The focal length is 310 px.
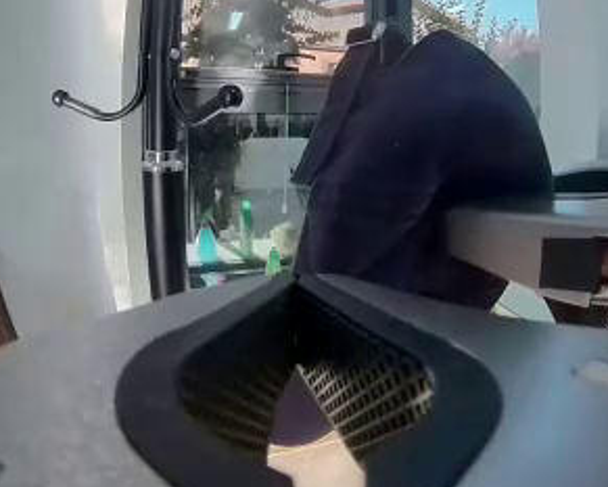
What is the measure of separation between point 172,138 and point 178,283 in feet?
0.582

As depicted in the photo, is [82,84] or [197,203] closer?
[82,84]

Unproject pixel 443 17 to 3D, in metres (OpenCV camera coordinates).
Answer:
(0.518, -0.748, 0.859)

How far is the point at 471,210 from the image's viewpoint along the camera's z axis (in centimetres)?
11.8

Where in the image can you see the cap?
(421, 159)

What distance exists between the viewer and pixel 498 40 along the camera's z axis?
97.6 centimetres

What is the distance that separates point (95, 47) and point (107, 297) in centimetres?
50.1

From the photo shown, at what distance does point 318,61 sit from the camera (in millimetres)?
828

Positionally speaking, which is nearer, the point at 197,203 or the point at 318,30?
the point at 318,30

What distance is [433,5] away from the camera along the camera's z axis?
2.711 ft

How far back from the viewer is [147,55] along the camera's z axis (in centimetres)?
27.0

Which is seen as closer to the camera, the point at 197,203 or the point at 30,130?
the point at 30,130

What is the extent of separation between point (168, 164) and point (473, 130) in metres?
0.310

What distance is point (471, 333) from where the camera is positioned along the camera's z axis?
0.079 metres

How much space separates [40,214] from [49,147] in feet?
0.437

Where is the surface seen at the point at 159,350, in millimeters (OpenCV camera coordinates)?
(-32, 26, 72)

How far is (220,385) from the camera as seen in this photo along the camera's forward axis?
0.084 meters

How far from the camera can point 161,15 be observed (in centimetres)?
24.9

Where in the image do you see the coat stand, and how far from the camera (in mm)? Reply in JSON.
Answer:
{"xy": [168, 13], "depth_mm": 249}
